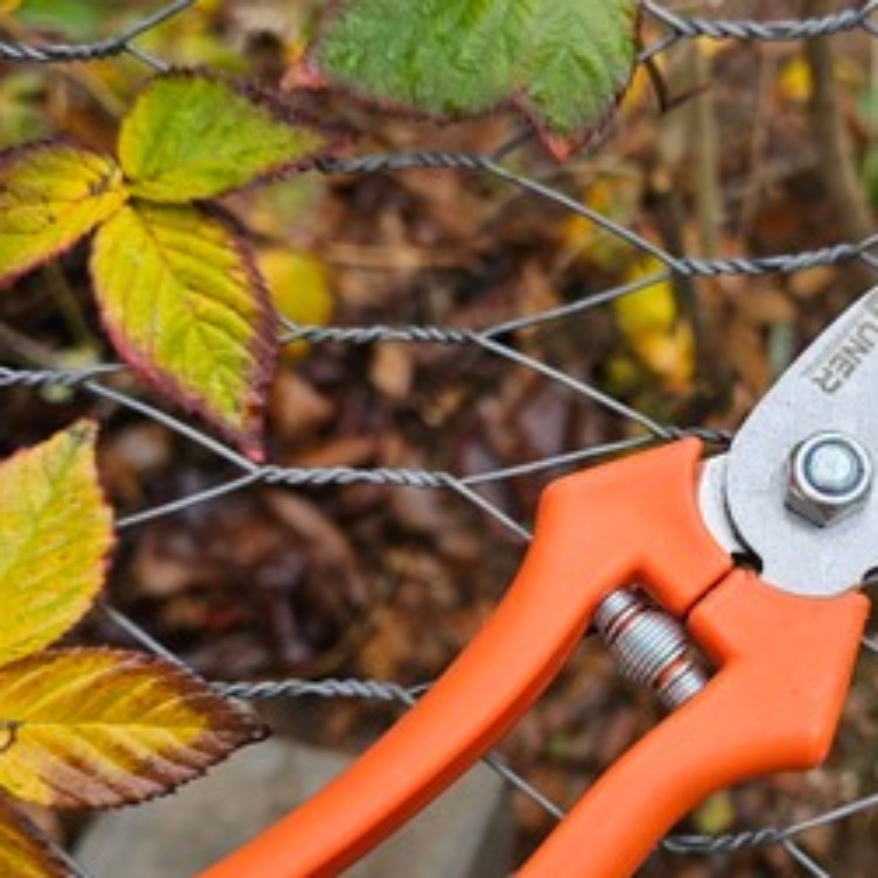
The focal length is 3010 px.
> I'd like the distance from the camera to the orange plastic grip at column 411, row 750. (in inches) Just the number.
16
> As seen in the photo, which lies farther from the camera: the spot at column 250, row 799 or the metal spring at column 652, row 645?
spot at column 250, row 799
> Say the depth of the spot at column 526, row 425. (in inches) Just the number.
26
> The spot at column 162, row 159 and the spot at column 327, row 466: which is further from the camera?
spot at column 327, row 466
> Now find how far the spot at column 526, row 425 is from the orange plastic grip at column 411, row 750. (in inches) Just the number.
10
